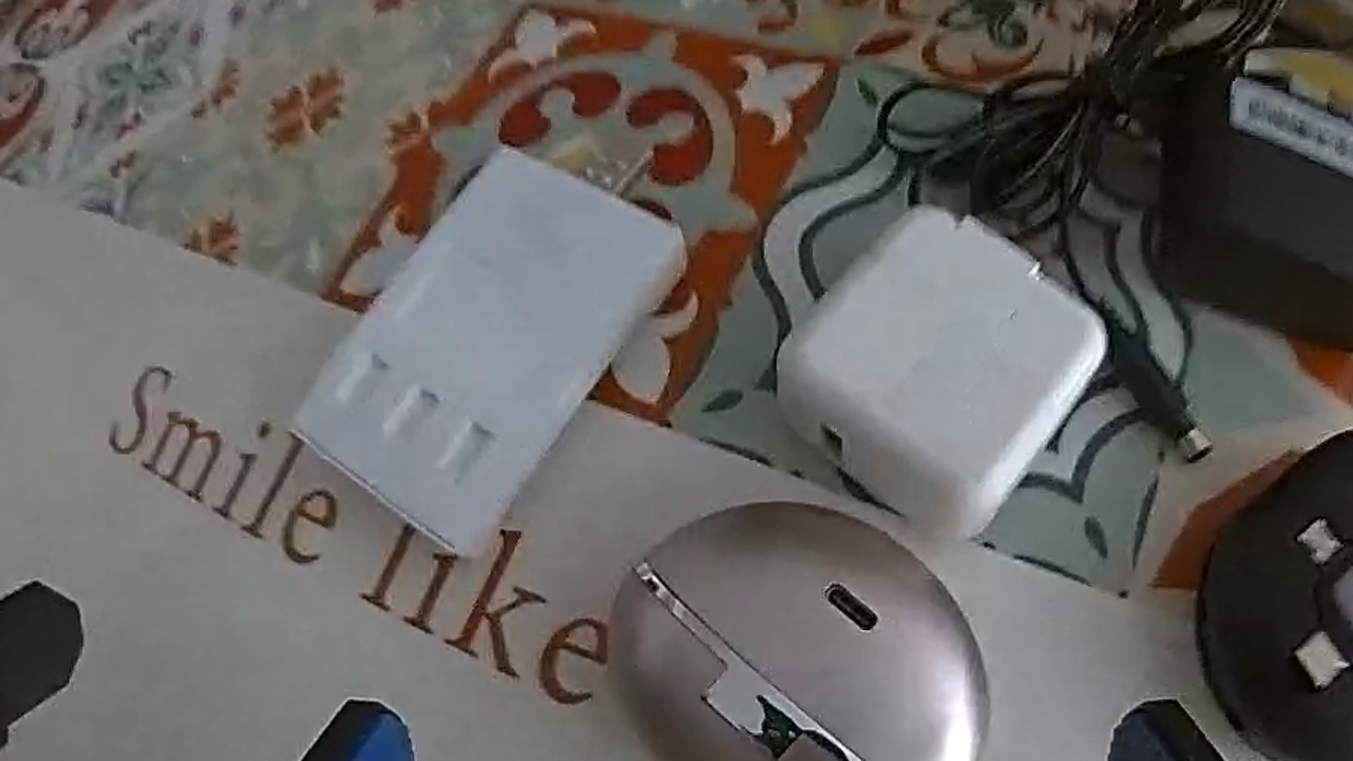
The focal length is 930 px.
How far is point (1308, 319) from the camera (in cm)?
16.3
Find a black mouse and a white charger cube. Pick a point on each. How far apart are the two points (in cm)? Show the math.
Black mouse: pixel (1332, 611), depth ≈ 12.7 cm
White charger cube: pixel (939, 366), depth ≈ 14.7 cm
Offset in the image plane ≈ 7.5 cm
Depth offset = 14.7 - 12.7 = 2.0 cm
Distance = √(offset in the image plane² + depth offset²) = √(7.5² + 2.0²) = 7.8 cm
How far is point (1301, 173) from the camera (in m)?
0.15
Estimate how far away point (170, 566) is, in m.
0.18
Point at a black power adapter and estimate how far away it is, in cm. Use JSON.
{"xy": [1283, 196], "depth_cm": 15.0}
